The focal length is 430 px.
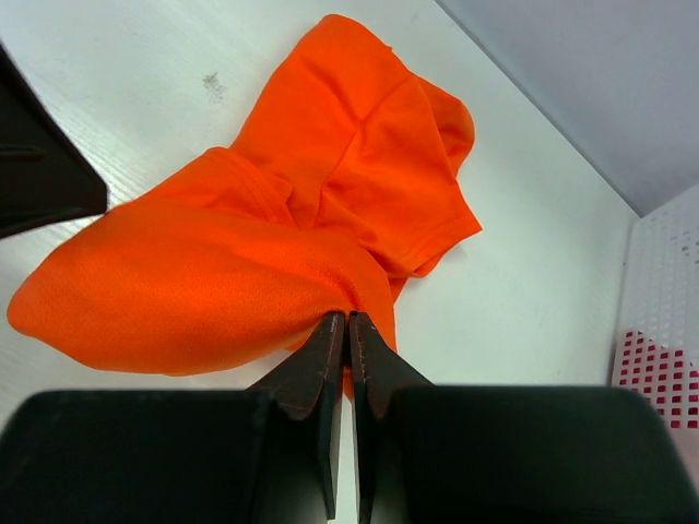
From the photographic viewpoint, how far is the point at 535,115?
476 mm

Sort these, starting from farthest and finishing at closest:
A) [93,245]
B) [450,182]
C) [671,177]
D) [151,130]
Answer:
[671,177]
[450,182]
[151,130]
[93,245]

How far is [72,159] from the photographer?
14.8 cm

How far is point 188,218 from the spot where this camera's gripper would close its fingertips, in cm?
7.0

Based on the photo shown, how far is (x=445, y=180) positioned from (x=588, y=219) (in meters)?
0.236

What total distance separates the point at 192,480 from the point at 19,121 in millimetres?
140

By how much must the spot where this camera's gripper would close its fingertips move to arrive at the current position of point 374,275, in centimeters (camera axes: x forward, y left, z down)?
(3.6, -1.2, -1.4)

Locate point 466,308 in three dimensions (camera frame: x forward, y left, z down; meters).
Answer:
(0.364, -0.103, 0.041)

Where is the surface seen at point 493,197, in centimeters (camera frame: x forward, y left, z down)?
(41.1, -14.1, -6.1)

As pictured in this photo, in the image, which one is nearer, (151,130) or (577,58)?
(151,130)

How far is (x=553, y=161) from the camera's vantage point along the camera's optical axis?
47.2 centimetres

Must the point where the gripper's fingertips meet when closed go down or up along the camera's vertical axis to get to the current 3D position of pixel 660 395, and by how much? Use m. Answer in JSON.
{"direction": "down", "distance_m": 0.095}

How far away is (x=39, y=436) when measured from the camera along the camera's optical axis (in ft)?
0.104

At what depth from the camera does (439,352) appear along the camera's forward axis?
0.340 m

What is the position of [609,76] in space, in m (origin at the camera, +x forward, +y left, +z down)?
(0.459, -0.285, -0.198)

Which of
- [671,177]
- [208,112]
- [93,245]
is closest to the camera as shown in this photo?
[93,245]

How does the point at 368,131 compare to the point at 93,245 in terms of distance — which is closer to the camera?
the point at 93,245

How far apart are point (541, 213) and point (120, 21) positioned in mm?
399

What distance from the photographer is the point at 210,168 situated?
0.875 ft

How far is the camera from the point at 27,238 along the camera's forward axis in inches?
8.95

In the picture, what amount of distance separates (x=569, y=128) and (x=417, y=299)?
0.345 meters

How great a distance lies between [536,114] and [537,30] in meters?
0.086

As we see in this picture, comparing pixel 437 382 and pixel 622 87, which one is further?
pixel 622 87

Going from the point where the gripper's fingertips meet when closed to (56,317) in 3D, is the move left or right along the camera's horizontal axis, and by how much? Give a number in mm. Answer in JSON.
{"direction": "left", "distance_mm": 87}

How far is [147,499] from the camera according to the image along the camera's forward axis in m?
0.029

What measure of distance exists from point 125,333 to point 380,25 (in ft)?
1.206

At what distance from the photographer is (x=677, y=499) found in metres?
0.028
